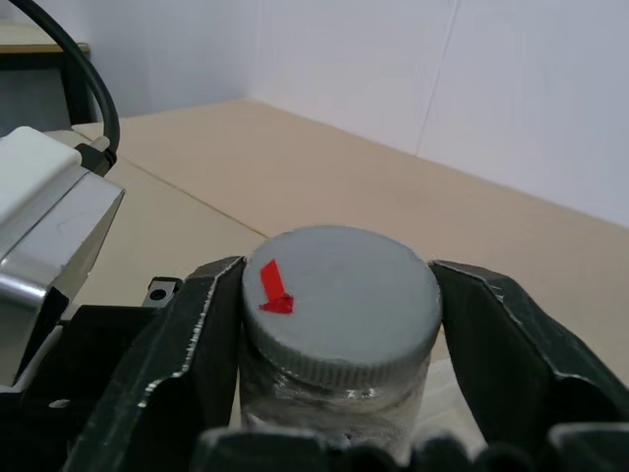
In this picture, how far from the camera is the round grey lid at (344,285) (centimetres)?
8.7 centimetres, roughly.

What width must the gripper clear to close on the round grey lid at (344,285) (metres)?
The round grey lid at (344,285): about 0.041 metres.

